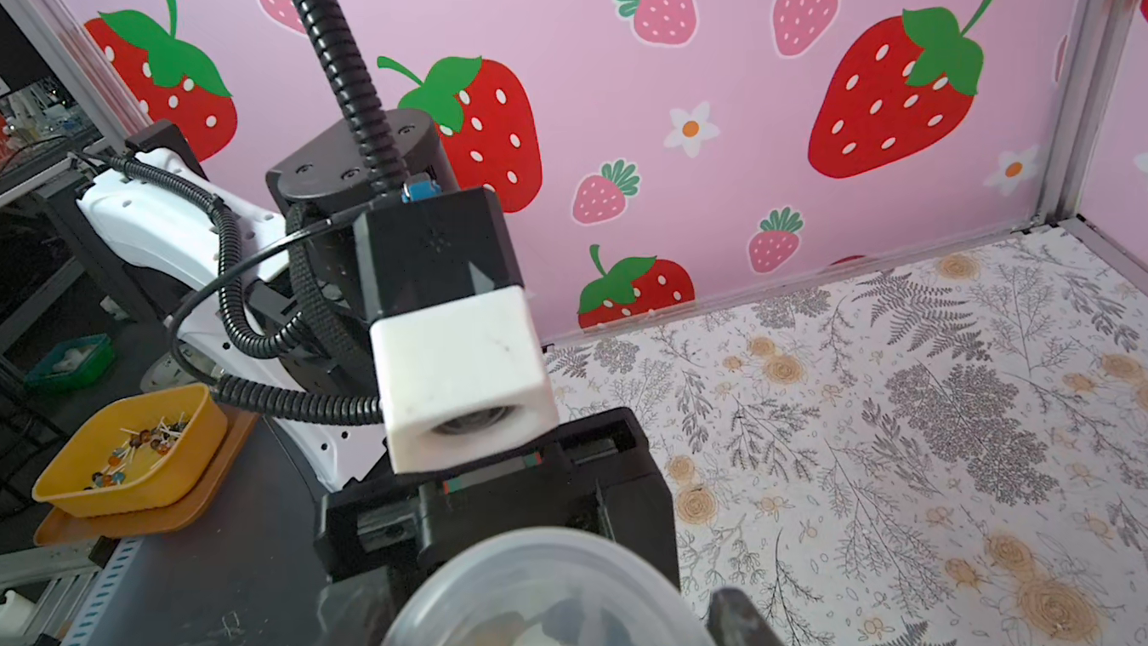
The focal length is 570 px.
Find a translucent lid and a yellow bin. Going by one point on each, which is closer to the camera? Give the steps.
Translucent lid: at (465, 642), depth ≈ 9.5 cm
Yellow bin: at (165, 482), depth ≈ 73.8 cm
Depths: 9.5 < 73.8
Closer: translucent lid
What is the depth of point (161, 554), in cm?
71.9
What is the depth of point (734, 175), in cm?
69.8
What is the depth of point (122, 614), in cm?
67.0
